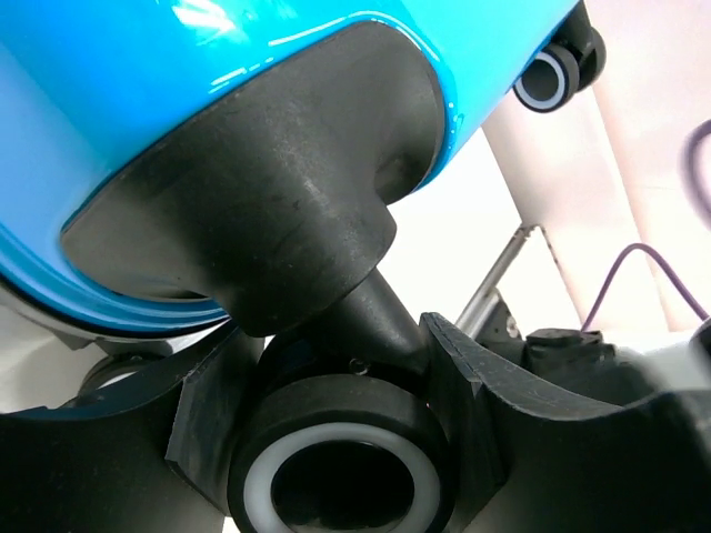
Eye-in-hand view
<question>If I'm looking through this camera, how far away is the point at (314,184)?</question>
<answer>83 mm</answer>
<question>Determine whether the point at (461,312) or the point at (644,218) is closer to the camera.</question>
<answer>the point at (461,312)</answer>
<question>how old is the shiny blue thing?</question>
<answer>can't tell from a photo</answer>
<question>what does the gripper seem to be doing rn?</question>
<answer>gripping a black wheel-like part</answer>
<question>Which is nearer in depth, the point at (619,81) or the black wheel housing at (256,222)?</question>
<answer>the black wheel housing at (256,222)</answer>
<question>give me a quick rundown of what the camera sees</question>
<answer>A glossy blue object with black fittings fills the top left, with a black and grey wheel-like end between two black gripper fingers at the bottom. Another similar wheel sticks out at the upper right. The background is pale, with a metal bracket and a thin purple cable on the right.</answer>
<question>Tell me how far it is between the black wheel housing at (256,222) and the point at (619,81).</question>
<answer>629 mm</answer>
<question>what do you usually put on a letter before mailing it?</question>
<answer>a postage stamp</answer>
